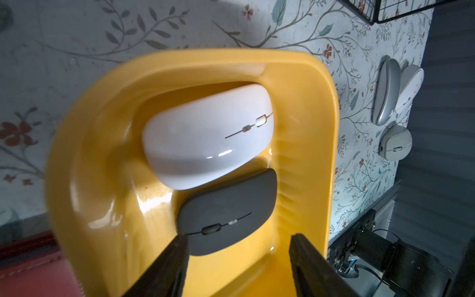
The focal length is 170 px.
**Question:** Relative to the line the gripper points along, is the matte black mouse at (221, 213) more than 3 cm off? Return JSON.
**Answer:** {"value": false}

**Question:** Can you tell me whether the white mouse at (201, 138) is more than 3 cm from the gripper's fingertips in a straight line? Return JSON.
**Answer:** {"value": true}

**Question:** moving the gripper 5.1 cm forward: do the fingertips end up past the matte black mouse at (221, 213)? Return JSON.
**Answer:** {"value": true}

